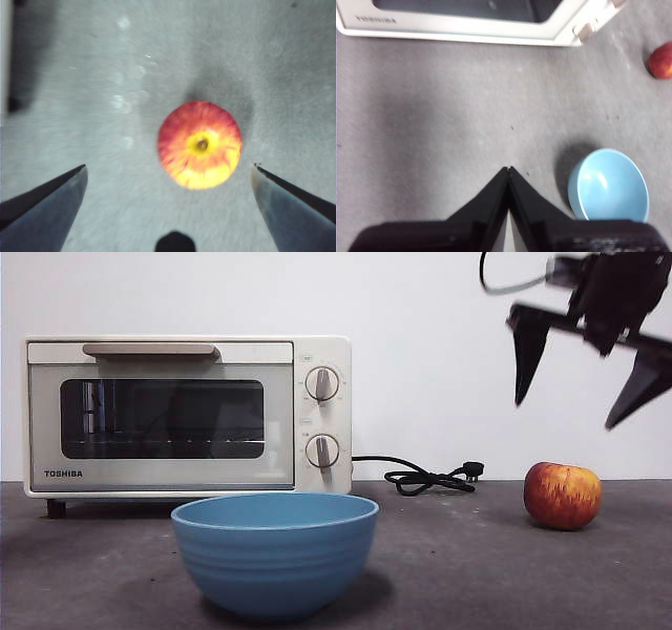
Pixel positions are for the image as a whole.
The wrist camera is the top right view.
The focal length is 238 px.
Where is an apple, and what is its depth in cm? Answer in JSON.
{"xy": [662, 60], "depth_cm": 49.2}
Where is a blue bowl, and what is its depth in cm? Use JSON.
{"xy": [609, 186], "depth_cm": 38.2}
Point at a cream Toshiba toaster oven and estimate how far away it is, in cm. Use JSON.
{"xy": [467, 23], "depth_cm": 31.8}
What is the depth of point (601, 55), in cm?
48.2
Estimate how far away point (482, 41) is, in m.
0.357
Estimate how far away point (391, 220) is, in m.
0.271
